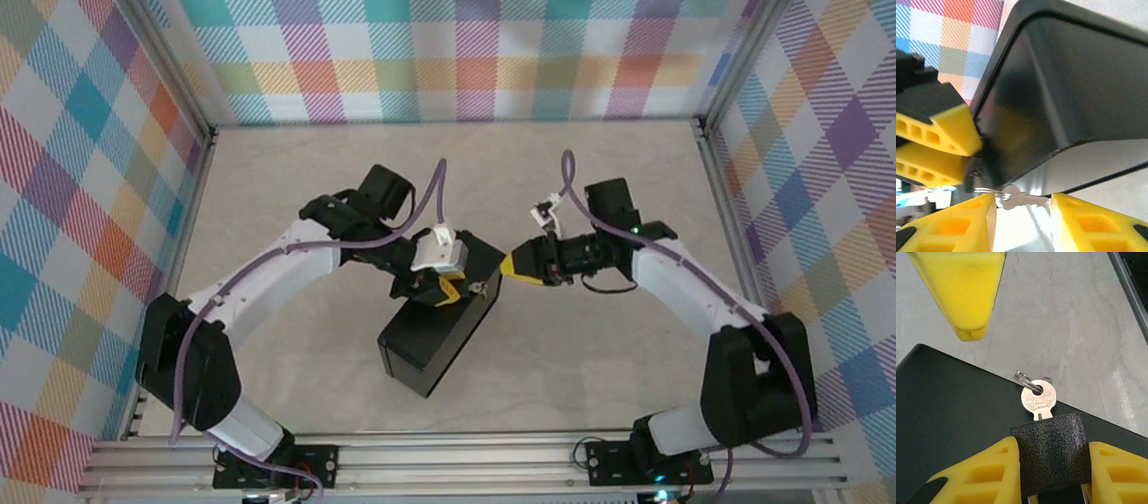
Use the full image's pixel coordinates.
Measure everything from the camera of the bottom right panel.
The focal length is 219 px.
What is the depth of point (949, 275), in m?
0.09
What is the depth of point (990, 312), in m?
0.10
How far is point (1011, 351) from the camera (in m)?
0.32
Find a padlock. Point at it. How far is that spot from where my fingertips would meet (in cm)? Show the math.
Where the fingertips would meet: at (1057, 454), depth ≈ 9.3 cm
Padlock: at (1052, 460), depth ≈ 8.4 cm
Ahead = object depth - fingertip depth = 8.4 - 9.3 = -0.9 cm
Right of the fingertips ≈ -0.2 cm
Down from the fingertips ≈ -0.1 cm
Straight-line distance = sqrt(ahead^2 + right^2 + down^2) = sqrt((-0.9)^2 + (-0.2)^2 + (-0.1)^2) = 0.9 cm
